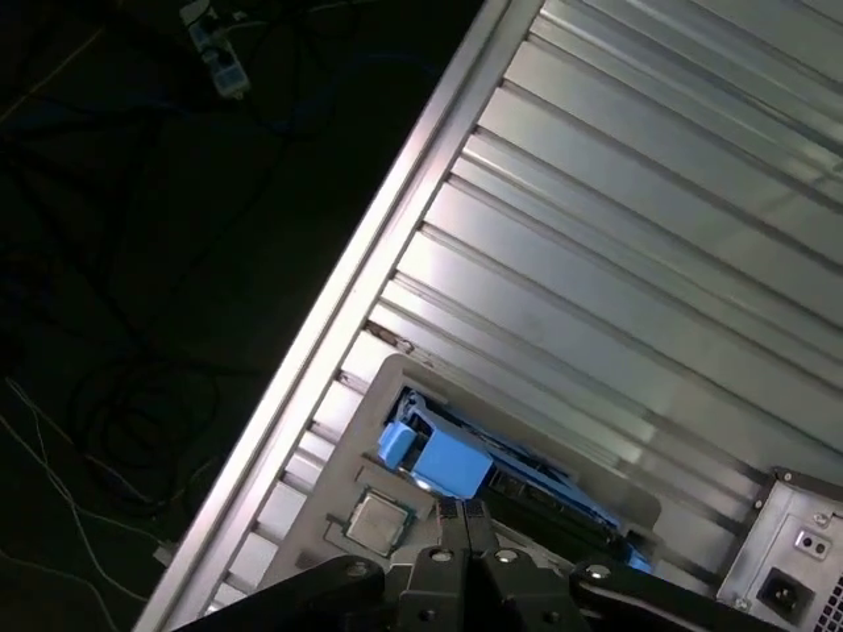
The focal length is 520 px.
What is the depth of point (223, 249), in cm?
118.8
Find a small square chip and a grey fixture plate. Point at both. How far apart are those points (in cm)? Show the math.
Small square chip: pixel (376, 522), depth ≈ 34.0 cm
Grey fixture plate: pixel (382, 395), depth ≈ 35.4 cm
Offset across the image ≈ 8.1 cm
Depth offset = 35.4 − 34.0 = 1.4 cm
Straight-line distance = √(offset across the image² + depth offset²) = √(8.1² + 1.4²) = 8.2 cm
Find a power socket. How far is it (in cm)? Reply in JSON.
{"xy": [790, 579], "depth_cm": 32.1}
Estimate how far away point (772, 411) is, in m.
0.368
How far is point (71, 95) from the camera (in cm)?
117.1
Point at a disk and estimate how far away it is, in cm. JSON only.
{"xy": [455, 462], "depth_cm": 20.4}
